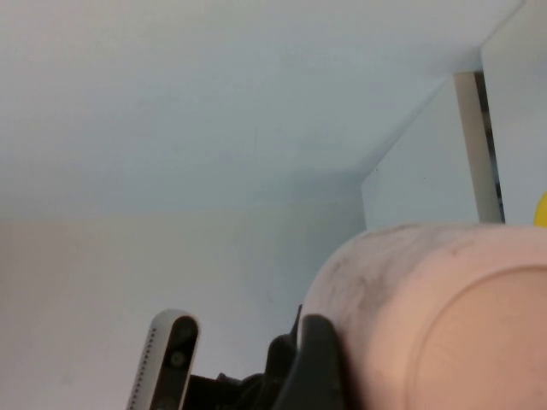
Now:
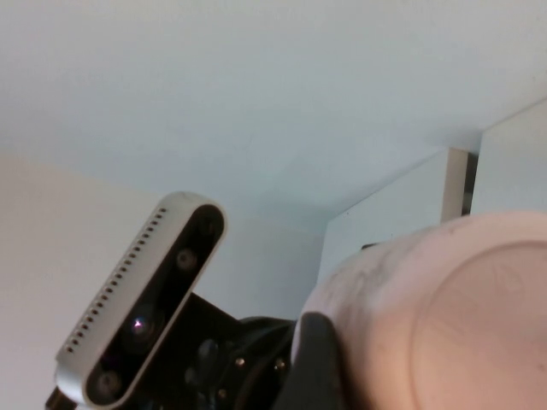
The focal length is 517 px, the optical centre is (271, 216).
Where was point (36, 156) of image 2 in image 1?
[71, 210]
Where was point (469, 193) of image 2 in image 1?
[486, 112]
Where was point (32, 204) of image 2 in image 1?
[82, 255]
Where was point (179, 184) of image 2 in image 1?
[208, 193]
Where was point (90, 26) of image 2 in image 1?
[69, 78]
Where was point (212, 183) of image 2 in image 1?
[237, 183]
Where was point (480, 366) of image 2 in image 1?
[421, 344]
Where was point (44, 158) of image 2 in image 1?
[79, 209]
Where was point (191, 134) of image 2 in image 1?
[200, 145]
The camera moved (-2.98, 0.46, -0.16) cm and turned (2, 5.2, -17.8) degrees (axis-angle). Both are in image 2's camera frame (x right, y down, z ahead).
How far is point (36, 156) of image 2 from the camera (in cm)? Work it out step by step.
Match in image 1: (71, 210)
Lens distortion: small
Corrected for the turn = (71, 210) rotated by (-2, -5.2, 17.8) degrees = (25, 157)
Shift in x = 25 − 36 = -11 px
Pixels from centre = 25 − 271 = -246 px
Depth = (focal length × move right − pixels from centre × move ahead) / shift = (517 × (-2.98) − (-246) × (-0.16)) / (-11) = (-1540.66 − 39.36) / (-11) = -1580.02 / (-11) = 143.6 cm
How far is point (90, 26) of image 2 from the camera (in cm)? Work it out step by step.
Match in image 1: (69, 78)
Lens distortion: small
Corrected for the turn = (69, 78) rotated by (-2, -5.2, 17.8) degrees = (68, 29)
Shift in x = 68 − 90 = -22 px
Pixels from centre = 68 − 271 = -203 px
Depth = (focal length × move right − pixels from centre × move ahead) / shift = (517 × (-2.98) − (-203) × (-0.16)) / (-22) = (-1540.66 − 32.48) / (-22) = -1573.14 / (-22) = 71.5 cm
